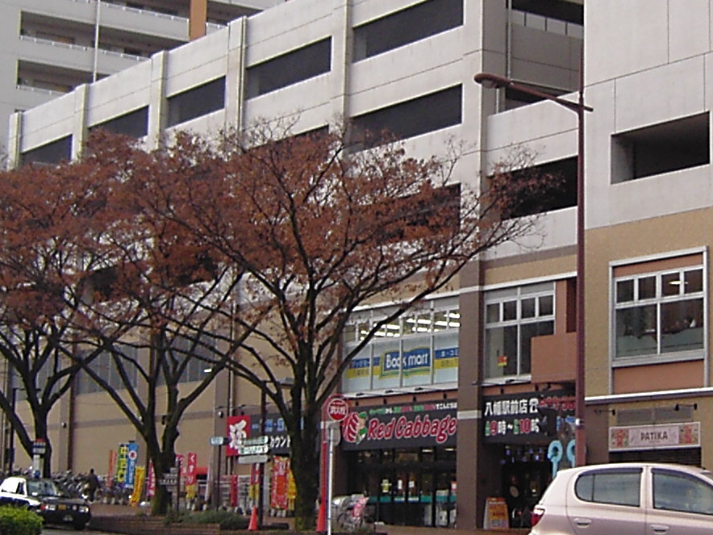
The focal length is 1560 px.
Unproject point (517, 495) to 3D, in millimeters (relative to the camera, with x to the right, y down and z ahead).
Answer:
(4807, 6782, 46638)

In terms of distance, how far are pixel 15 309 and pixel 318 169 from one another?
11407mm

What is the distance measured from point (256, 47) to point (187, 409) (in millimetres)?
14325

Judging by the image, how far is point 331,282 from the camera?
37357 millimetres

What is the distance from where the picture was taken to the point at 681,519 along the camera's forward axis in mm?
18559

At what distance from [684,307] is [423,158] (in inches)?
478

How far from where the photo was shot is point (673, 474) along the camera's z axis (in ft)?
61.4

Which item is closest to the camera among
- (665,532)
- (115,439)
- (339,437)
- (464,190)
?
(665,532)

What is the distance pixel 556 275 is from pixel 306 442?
434 inches

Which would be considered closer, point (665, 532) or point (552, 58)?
point (665, 532)

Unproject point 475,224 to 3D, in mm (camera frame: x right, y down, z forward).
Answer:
(3025, -1087, 39624)

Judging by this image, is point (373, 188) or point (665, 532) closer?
point (665, 532)

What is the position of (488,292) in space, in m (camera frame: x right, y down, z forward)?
(4.02, 0.76, 47.51)

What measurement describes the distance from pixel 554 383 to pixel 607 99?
26.5 ft

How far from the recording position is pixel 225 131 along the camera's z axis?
148 feet

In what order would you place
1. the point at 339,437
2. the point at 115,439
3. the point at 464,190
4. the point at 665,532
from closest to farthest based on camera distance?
the point at 665,532 < the point at 339,437 < the point at 464,190 < the point at 115,439

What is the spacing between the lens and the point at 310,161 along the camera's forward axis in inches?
1474

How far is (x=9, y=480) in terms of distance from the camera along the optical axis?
42824 millimetres

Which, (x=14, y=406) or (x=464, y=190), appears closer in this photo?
(x=464, y=190)

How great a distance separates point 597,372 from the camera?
139 ft

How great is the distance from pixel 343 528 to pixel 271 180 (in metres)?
8.08

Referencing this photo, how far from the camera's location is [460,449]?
4750 centimetres

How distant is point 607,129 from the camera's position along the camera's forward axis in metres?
42.4
